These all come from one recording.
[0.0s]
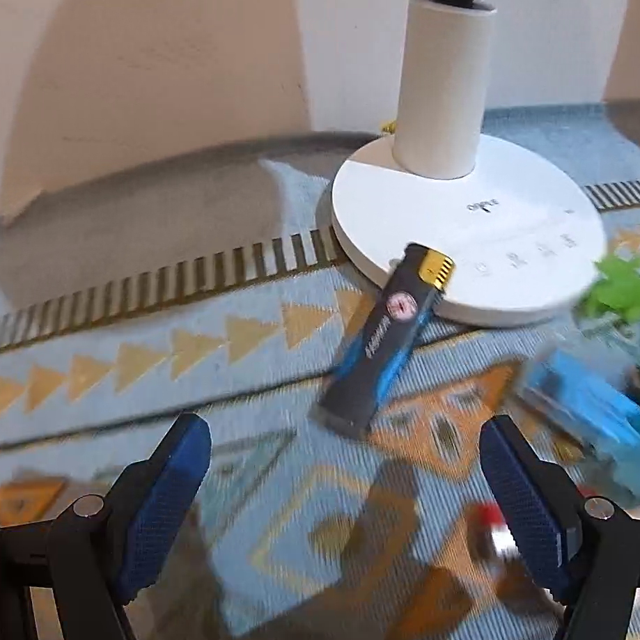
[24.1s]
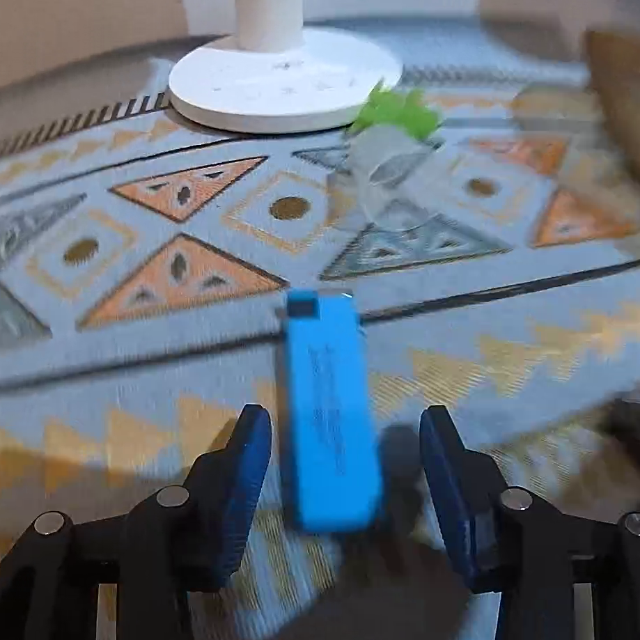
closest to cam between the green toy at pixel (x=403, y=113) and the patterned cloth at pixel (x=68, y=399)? the patterned cloth
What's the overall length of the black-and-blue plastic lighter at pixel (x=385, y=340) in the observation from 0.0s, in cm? 8.4cm
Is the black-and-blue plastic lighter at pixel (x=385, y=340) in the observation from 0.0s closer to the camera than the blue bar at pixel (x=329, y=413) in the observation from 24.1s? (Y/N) N
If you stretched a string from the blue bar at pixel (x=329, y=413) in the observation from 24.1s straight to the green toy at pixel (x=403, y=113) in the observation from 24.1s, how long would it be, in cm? 17.2cm
